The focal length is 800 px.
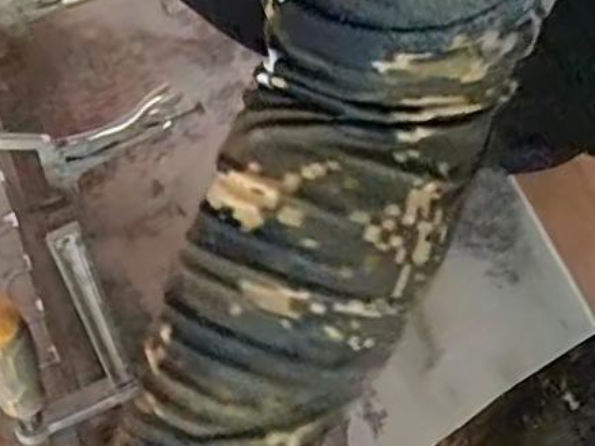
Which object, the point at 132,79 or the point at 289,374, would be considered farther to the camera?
the point at 132,79

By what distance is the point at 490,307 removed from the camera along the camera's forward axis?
0.63 meters

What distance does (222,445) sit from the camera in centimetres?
29.6

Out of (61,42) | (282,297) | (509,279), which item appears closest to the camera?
(282,297)

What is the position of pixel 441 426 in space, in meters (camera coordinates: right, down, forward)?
(0.110, 0.154, 0.592)

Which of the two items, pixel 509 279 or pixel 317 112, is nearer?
pixel 317 112

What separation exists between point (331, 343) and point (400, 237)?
50 millimetres

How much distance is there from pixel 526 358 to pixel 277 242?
0.37 metres

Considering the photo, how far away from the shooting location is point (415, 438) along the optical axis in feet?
1.93

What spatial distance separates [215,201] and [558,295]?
0.39 meters

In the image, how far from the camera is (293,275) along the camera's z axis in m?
0.30

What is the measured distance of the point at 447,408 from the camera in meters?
0.60

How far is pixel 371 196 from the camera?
30.7 centimetres

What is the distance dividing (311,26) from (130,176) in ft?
1.32

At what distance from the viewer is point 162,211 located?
65.7 centimetres

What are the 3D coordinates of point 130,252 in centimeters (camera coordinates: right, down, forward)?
(-13.4, 2.4, 64.1)

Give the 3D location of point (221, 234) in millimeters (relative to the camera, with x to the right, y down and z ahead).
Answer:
(-29, 5, 309)

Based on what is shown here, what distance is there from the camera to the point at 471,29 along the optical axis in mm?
276

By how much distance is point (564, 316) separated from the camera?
612mm

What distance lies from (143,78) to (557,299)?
397 millimetres

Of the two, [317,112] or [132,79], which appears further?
[132,79]

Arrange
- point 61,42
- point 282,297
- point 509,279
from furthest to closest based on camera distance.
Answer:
1. point 61,42
2. point 509,279
3. point 282,297
